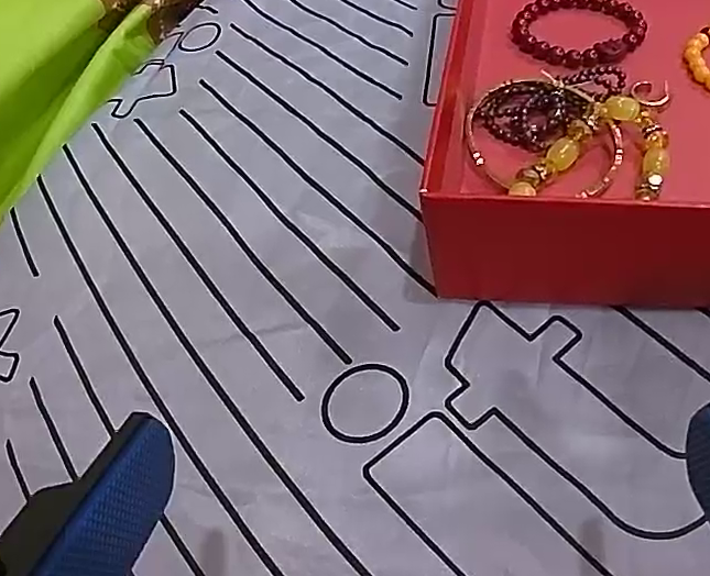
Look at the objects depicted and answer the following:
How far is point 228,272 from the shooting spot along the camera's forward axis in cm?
24.1

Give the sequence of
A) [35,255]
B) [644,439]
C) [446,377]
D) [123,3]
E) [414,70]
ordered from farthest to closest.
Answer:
1. [123,3]
2. [414,70]
3. [35,255]
4. [446,377]
5. [644,439]

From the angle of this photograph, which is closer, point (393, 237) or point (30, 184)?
point (393, 237)

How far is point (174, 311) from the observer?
23.5cm

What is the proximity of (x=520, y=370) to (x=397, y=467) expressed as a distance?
4.7 centimetres

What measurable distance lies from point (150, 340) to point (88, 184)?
9.7 cm

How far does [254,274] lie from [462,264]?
78mm

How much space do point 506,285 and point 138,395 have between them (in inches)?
4.93

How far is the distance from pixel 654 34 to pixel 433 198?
187 millimetres

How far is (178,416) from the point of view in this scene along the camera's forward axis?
21.0 centimetres

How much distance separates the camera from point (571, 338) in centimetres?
20.1

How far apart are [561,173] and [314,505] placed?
0.483 ft

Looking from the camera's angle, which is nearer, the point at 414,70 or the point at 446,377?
the point at 446,377

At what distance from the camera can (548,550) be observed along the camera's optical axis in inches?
6.53

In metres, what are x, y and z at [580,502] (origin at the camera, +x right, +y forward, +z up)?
(0.060, 0.171, -0.060)

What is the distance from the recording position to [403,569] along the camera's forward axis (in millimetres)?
171

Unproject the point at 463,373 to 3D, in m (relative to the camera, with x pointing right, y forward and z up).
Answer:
(0.032, 0.202, -0.026)

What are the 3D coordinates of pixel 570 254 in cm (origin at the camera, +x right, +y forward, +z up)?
(6.1, 18.6, 0.9)

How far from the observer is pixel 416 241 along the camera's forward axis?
23.6 centimetres

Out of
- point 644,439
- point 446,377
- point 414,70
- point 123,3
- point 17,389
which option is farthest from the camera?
point 123,3

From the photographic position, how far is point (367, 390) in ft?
0.672

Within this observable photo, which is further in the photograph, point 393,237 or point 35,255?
point 35,255

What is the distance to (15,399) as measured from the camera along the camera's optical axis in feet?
0.727
